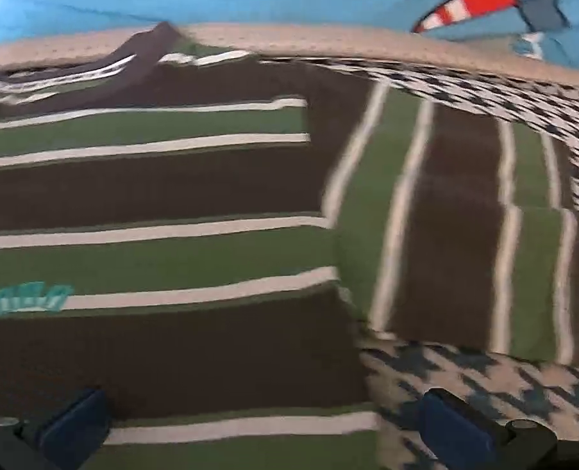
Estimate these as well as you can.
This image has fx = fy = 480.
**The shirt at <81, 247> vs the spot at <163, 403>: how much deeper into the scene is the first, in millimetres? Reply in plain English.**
39 millimetres, approximately.

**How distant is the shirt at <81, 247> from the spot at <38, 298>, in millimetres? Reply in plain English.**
Approximately 28 millimetres.

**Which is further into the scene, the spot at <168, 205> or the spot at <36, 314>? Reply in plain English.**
Looks like the spot at <168, 205>.

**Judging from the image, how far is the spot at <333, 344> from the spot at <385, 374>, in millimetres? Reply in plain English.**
Around 24 millimetres.

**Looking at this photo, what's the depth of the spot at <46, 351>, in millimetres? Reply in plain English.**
156 millimetres, roughly.

